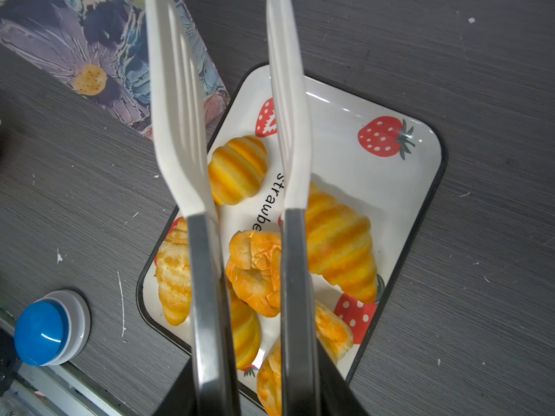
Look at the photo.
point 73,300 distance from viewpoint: 29 cm
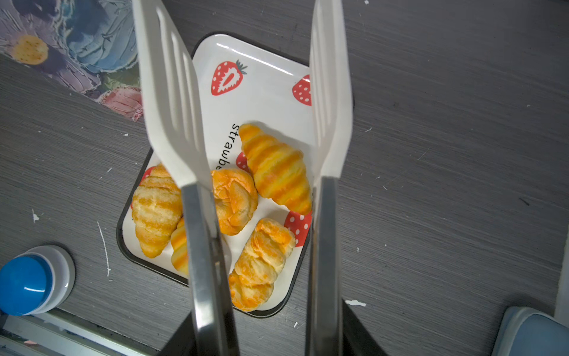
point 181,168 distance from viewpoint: 7 cm
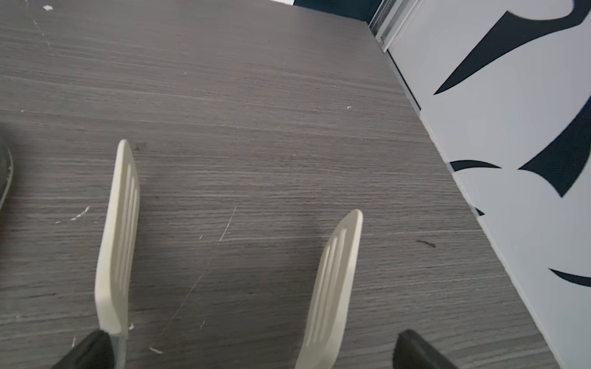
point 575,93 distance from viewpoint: 30 cm
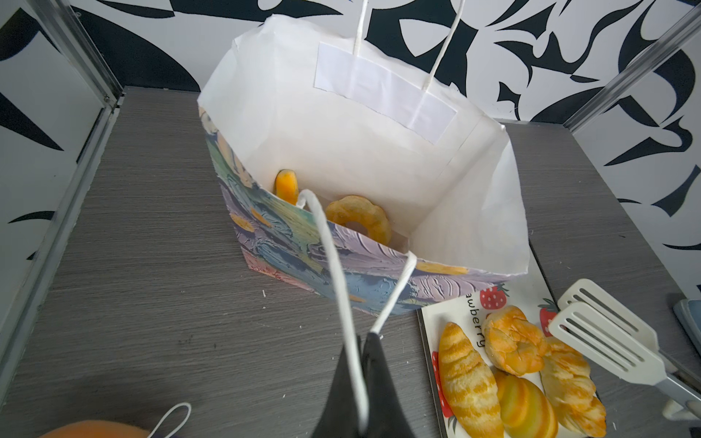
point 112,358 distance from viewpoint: 28 cm
